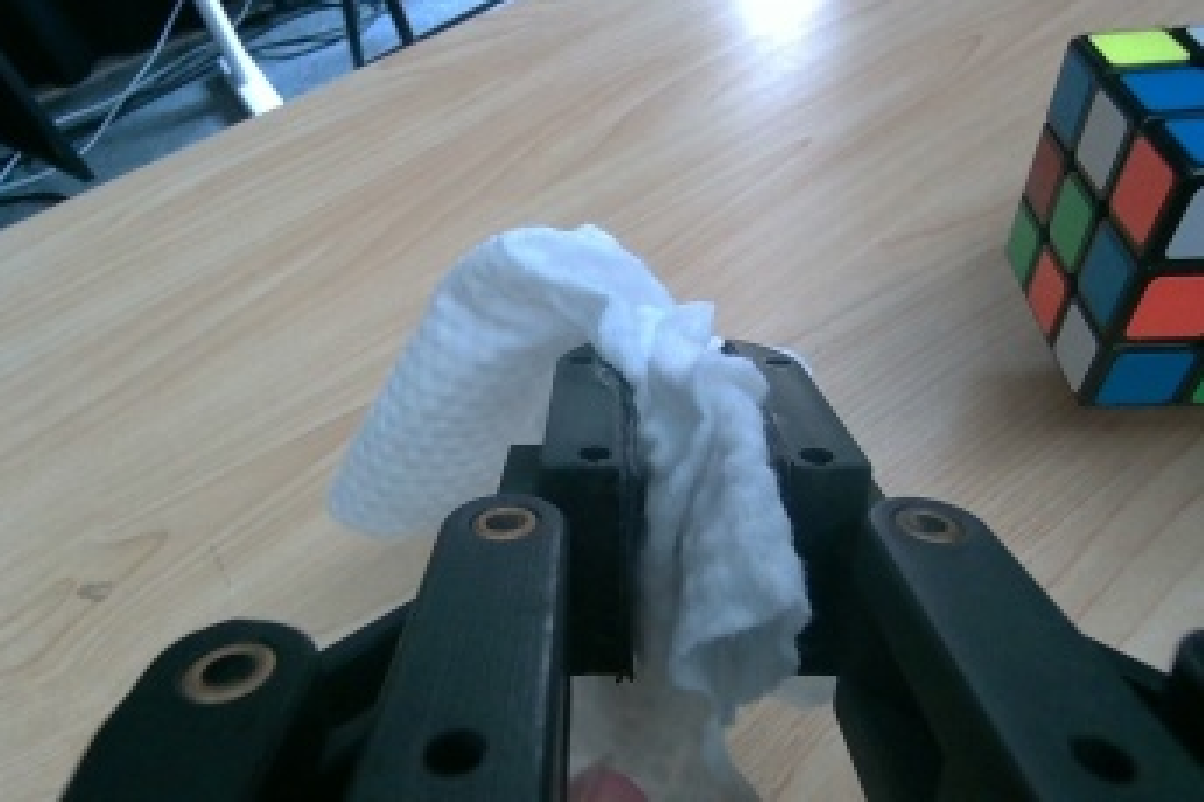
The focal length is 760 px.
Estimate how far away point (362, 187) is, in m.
0.301
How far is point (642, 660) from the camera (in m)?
0.087
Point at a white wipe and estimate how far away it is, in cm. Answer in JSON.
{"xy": [547, 288], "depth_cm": 11.3}
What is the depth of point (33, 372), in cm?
25.8
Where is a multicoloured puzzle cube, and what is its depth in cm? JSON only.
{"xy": [1181, 204], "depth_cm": 12.3}
